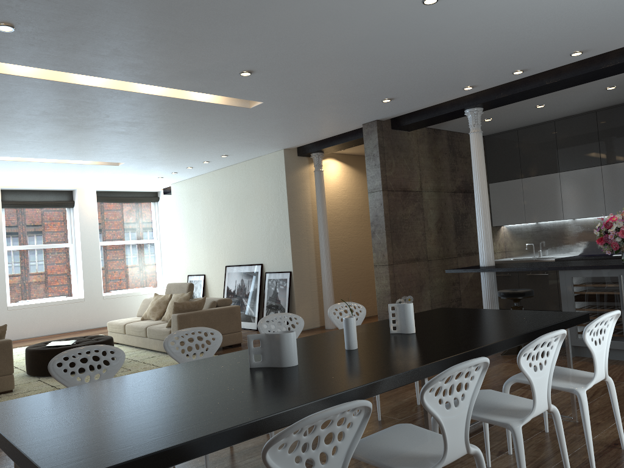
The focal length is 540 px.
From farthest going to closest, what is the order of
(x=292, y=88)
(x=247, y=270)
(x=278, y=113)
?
(x=247, y=270), (x=278, y=113), (x=292, y=88)

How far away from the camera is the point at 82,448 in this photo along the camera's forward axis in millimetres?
1683

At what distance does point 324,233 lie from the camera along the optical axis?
8865 millimetres

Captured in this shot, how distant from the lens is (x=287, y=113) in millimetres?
6611

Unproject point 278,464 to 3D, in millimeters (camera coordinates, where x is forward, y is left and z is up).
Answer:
(1529, 96, -653)

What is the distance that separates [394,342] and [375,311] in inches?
276

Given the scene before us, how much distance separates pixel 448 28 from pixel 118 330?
6821 millimetres

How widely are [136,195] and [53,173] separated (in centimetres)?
319

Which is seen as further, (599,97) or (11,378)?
(599,97)

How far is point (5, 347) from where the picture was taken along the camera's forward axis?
5.82 metres

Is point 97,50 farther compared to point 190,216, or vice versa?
point 190,216

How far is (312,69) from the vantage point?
5085 mm

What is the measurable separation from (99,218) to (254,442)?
9.64 meters

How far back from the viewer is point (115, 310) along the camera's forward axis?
11.9m

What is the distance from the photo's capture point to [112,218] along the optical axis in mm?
12337

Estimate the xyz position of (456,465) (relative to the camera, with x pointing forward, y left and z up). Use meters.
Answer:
(3.10, -0.83, -1.33)

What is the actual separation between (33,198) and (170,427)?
10.8 metres

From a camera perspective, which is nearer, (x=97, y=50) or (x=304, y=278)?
(x=97, y=50)

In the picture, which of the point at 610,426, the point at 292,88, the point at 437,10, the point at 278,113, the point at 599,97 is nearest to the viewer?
the point at 610,426

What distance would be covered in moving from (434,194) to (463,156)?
107 centimetres

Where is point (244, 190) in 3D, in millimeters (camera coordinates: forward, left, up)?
(9752, 1215, 786)

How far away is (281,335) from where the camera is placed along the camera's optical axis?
266 centimetres

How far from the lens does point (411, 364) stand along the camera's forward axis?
98.8 inches
